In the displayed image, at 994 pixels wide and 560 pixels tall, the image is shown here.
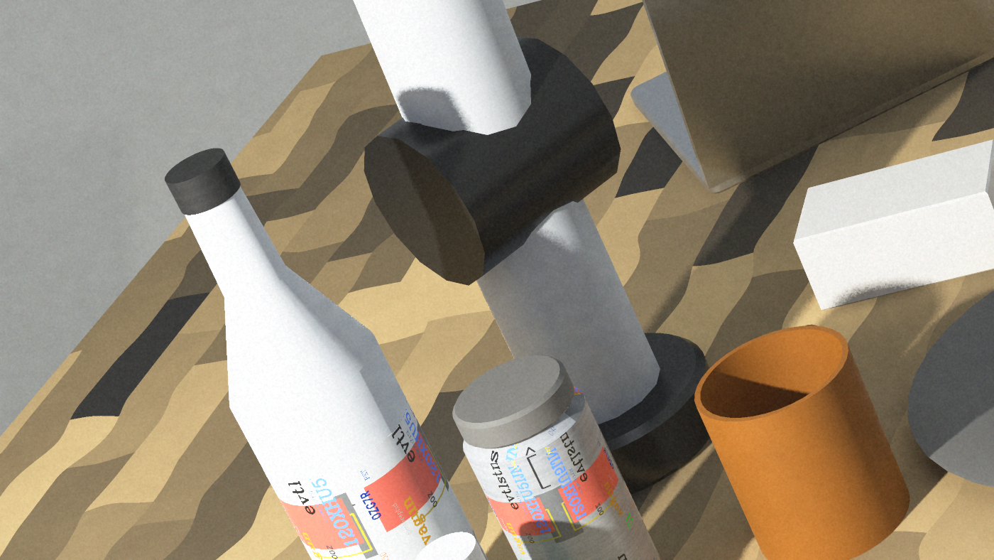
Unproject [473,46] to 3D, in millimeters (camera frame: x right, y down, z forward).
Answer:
(-12, -116, 1260)

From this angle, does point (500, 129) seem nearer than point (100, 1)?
Yes

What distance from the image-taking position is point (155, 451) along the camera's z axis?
1.64m

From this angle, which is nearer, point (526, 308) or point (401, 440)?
point (401, 440)

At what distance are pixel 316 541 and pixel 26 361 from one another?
280.6cm

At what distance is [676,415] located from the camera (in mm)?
1342

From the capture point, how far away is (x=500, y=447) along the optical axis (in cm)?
117.0

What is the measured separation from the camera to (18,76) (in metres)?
5.33

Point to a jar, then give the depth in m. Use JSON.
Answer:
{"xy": [548, 465], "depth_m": 1.169}

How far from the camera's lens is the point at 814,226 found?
4.668 ft

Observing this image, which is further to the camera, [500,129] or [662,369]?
[662,369]

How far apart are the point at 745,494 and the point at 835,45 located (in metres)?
0.44

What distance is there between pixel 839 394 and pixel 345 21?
3.62m

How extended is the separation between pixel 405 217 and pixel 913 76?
43.9 centimetres

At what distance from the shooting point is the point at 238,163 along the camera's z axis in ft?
6.72

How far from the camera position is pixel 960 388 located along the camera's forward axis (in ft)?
4.22

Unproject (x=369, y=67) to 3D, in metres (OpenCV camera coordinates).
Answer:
(-0.107, -0.178, 2.119)

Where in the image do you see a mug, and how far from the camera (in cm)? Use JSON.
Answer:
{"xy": [804, 449], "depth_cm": 118.9}

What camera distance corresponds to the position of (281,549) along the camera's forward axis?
145.8 centimetres
